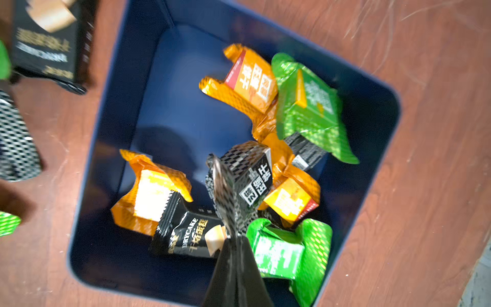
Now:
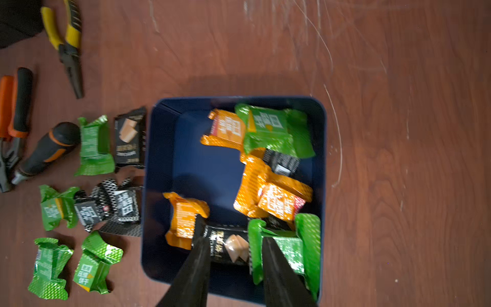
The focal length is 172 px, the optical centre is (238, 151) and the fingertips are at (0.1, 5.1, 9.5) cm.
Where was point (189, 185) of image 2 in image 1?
[162, 143]
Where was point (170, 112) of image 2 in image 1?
[162, 12]
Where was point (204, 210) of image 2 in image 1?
[187, 188]
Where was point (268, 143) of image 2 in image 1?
[306, 127]
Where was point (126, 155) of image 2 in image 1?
[45, 58]
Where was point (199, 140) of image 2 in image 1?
[197, 82]
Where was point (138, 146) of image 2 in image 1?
[74, 48]
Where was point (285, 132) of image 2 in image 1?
[333, 120]
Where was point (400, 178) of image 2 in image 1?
[386, 195]
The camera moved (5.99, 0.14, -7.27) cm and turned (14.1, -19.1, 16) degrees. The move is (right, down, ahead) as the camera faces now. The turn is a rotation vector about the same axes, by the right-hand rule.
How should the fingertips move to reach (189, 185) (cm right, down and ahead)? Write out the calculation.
Same point in image 1: (162, 143)
Lens distortion: small
Corrected for the turn = (162, 143) rotated by (-14.1, 19.1, -16) degrees = (229, 197)
Parallax in x = 229 − 189 = 40 px
Pixels from centre = 229 − 238 = -9 px
Depth = (focal length × move right − pixels from centre × move ahead) ÷ parallax = (172 × 5.99 − (-9) × (-7.27)) ÷ 40 = (1030.28 − 65.43) ÷ 40 = 964.85 ÷ 40 = 24.1 cm
Right of the camera ≈ -6.8 cm
Down from the camera ≈ 4.5 cm
Offset = (right, down, depth) − fingertips = (-6.8, 4.5, 24.1) − (0.1, 5.1, 9.5) = (-6.9, -0.6, 14.6) cm
Is that point where the fingertips would close? no
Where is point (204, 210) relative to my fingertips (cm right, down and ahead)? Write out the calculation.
Same point in image 1: (187, 188)
Lens distortion: small
Corrected for the turn = (187, 188) rotated by (-14.1, 19.1, -16) degrees = (262, 239)
Parallax in x = 262 − 204 = 58 px
Pixels from centre = 262 − 238 = 24 px
Depth = (focal length × move right − pixels from centre × move ahead) ÷ parallax = (172 × 5.99 − 24 × (-7.27)) ÷ 58 = (1030.28 − (-174.48)) ÷ 58 = 1204.76 ÷ 58 = 20.8 cm
Right of the camera ≈ -4.1 cm
Down from the camera ≈ 6.6 cm
Offset = (right, down, depth) − fingertips = (-4.1, 6.6, 20.8) − (0.1, 5.1, 9.5) = (-4.2, 1.5, 11.3) cm
Is that point where the fingertips would close? no
